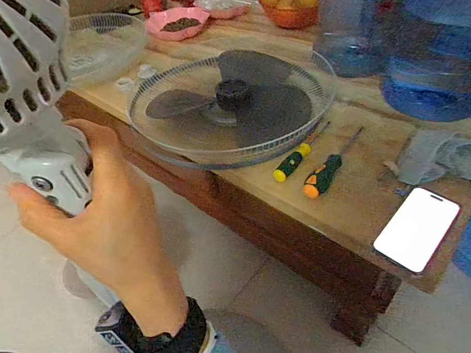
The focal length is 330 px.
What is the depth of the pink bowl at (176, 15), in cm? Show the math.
Opposite edges: (146, 29), (209, 14)
Physical size parallel to the image plane ≈ 21.6 cm
Size in the image = sqrt((209 - 146)^2 + (29 - 14)^2) = 65 px
Depth = focal length * physical size / size in the image = 330 * 21.6 / 65 = 109.7 cm
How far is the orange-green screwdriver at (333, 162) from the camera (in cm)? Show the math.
Opposite edges: (361, 126), (313, 199)
Physical size parallel to the image plane ≈ 15.4 cm
Size in the image = sqrt((361 - 313)^2 + (199 - 126)^2) = 87 px
Depth = focal length * physical size / size in the image = 330 * 15.4 / 87 = 58.4 cm
